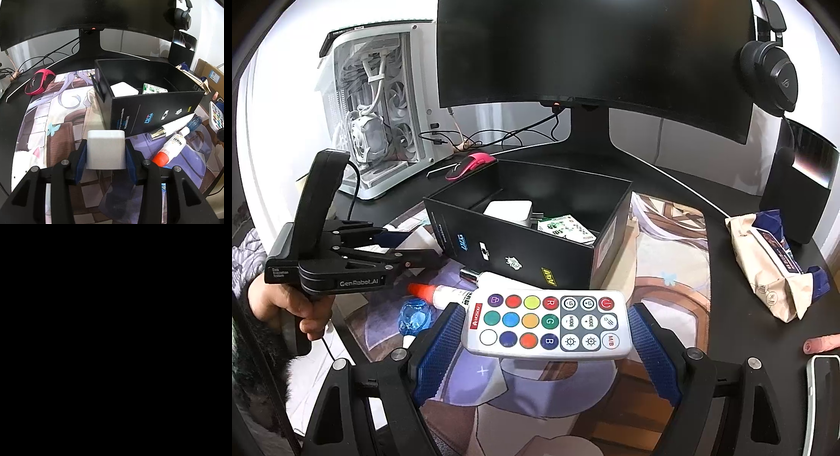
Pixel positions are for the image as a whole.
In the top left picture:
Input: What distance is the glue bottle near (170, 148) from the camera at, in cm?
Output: Maybe 11.4 centimeters.
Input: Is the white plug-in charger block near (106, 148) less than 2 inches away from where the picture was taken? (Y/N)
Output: N
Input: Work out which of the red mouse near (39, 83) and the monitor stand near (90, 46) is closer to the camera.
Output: the red mouse
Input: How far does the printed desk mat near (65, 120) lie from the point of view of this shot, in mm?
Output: It's roughly 162 millimeters from the lens.
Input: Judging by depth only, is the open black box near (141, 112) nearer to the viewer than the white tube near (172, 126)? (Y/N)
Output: Y
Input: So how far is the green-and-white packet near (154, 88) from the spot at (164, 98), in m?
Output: Around 0.100 meters.
